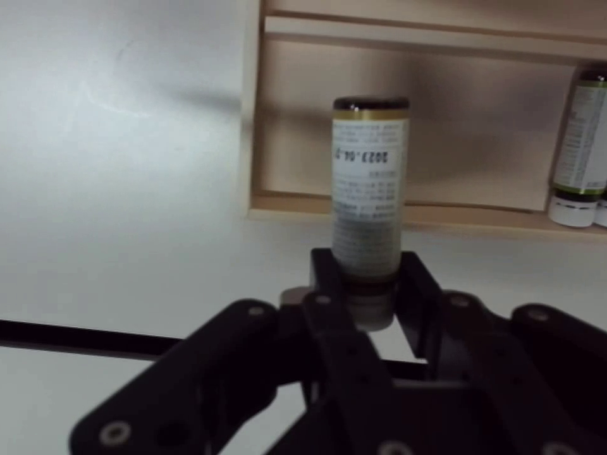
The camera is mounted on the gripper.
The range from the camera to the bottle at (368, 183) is 15 centimeters.
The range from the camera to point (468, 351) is 10 centimeters.
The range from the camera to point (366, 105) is 14 centimeters.
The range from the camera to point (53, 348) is 29 centimeters.
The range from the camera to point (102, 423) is 8 centimeters.
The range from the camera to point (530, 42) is 22 centimeters.
